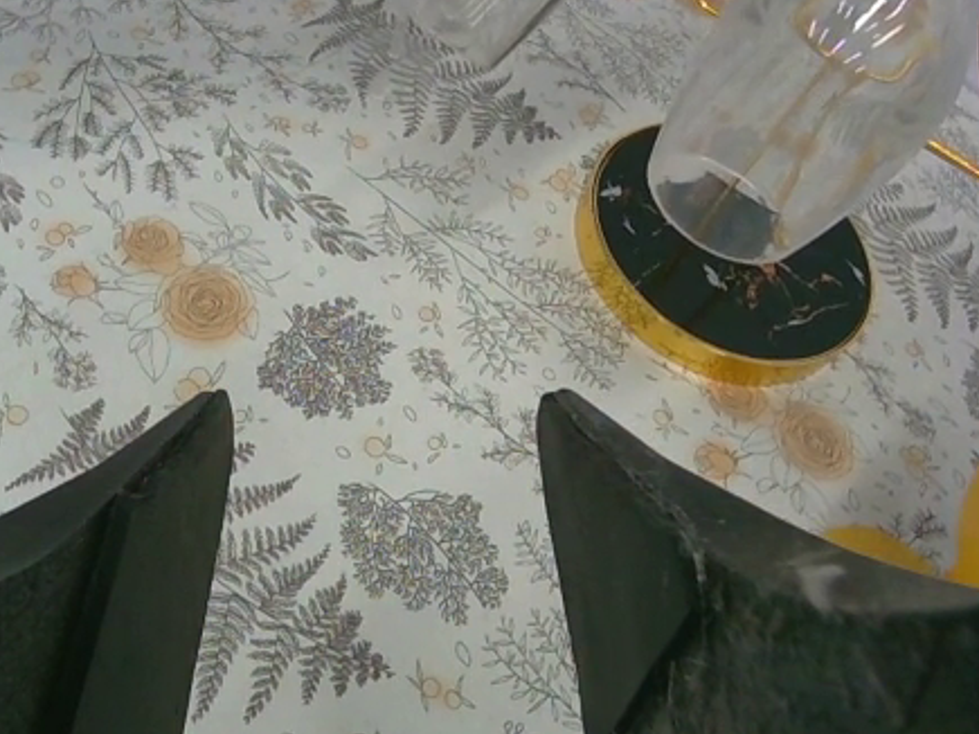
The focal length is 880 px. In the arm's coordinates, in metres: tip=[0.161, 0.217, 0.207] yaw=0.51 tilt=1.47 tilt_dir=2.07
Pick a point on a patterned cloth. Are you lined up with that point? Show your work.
Patterned cloth: pixel (34, 163)
Spot straight below the gripper: (292, 660)
Gap right in the picture ~ -0.136 m
Gap up in the picture ~ 0.215 m
Picture right, in the arm's axes = (cos(yaw), sin(yaw)) = (cos(0.51), sin(0.51)) = (0.873, 0.488)
Picture up, in the arm's axes = (-sin(yaw), cos(yaw)) = (-0.488, 0.873)
Move = gap right * picture right + gap up * picture up = -0.136 * (0.873, 0.488) + 0.215 * (-0.488, 0.873) = (-0.224, 0.121) m
Target = tip + move = (0.161, 0.217) + (-0.224, 0.121) = (-0.063, 0.338) m
Length of the move = sqrt((-0.224)**2 + 0.121**2) = 0.255 m
Lined up (within 0.02 m)? 0.255 >= 0.02, so no
